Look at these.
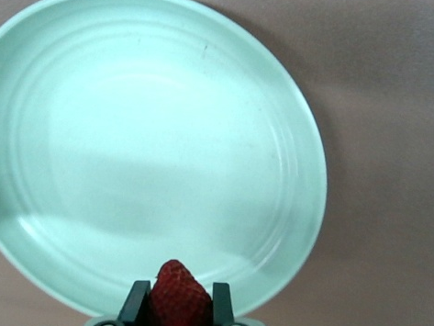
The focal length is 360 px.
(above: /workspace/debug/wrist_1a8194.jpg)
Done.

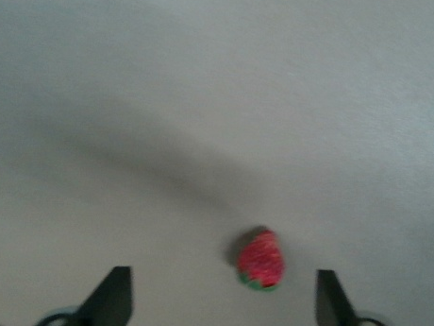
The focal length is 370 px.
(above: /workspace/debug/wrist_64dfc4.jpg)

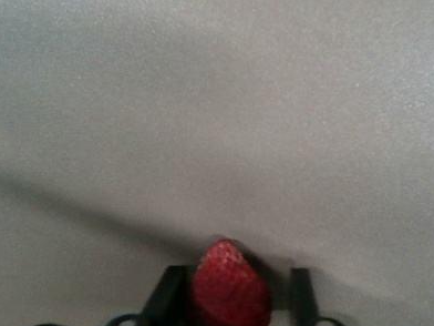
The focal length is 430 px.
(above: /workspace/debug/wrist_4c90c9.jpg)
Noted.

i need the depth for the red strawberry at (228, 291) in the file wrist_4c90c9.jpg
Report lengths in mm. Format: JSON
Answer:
{"result_mm": 142}
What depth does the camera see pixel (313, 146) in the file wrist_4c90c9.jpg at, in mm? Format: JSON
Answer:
{"result_mm": 147}
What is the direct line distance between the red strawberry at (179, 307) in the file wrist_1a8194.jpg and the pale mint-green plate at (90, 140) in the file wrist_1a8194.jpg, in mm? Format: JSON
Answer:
{"result_mm": 113}
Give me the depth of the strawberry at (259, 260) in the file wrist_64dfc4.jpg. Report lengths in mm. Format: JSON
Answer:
{"result_mm": 227}
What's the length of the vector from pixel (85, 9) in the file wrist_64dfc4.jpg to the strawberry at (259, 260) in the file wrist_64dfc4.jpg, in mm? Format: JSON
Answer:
{"result_mm": 182}
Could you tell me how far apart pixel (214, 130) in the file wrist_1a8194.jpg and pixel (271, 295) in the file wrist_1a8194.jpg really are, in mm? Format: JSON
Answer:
{"result_mm": 100}
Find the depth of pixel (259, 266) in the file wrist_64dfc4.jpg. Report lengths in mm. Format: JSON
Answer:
{"result_mm": 226}
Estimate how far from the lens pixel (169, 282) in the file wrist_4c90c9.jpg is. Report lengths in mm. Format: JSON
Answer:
{"result_mm": 150}
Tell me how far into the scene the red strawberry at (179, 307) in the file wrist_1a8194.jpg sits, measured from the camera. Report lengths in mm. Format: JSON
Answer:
{"result_mm": 134}
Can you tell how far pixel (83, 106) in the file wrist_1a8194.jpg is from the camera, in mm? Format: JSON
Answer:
{"result_mm": 193}
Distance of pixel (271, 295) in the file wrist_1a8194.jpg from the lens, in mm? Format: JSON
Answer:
{"result_mm": 203}
